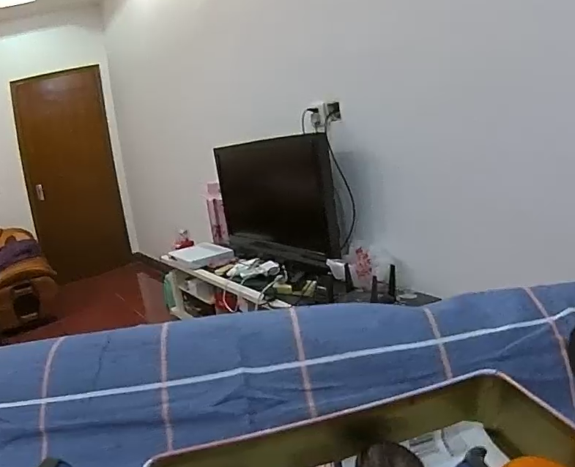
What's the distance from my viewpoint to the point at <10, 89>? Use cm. about 350.2 centimetres
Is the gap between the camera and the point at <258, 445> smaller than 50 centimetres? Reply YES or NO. YES
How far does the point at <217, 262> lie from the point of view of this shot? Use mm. about 2053 millimetres
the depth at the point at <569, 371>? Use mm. about 251 millimetres
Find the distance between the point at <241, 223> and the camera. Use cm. about 204.6 centimetres
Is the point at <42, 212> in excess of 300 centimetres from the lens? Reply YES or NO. YES
